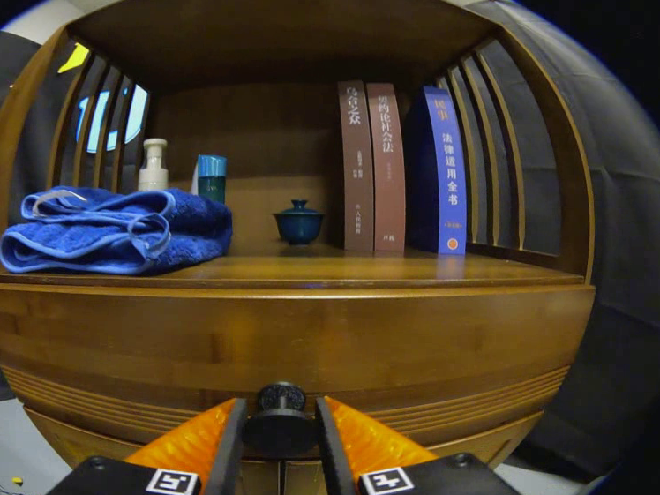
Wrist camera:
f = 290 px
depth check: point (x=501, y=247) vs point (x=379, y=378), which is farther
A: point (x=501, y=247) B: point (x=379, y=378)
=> A
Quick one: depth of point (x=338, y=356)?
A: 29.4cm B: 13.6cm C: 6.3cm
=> B
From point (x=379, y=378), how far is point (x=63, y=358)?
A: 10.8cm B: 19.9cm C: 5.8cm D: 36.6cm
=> B
